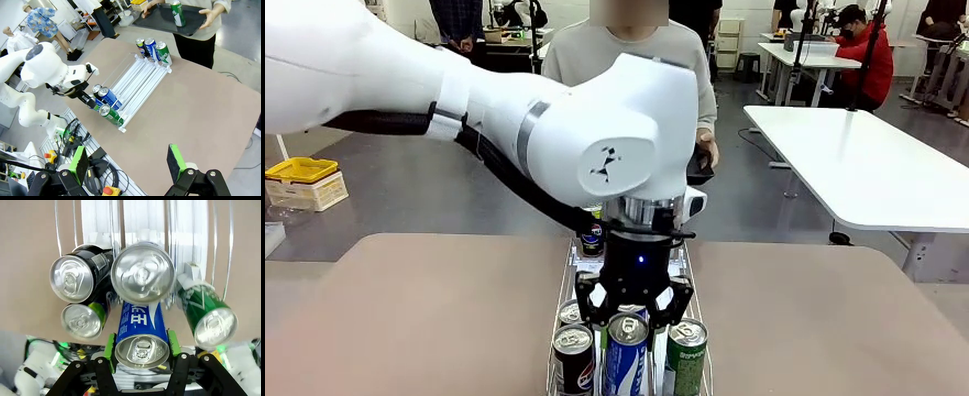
the rack at (139, 80) depth estimate (m) = 0.761
distance camera to the tray at (163, 22) (m) = 0.685
the spot at pixel (209, 71) distance from viewpoint (m) = 0.612
proximity winner the spot at pixel (124, 22) vs the spot at pixel (75, 142) = spot at pixel (75, 142)
measured depth of the spot at pixel (156, 66) (m) = 0.747
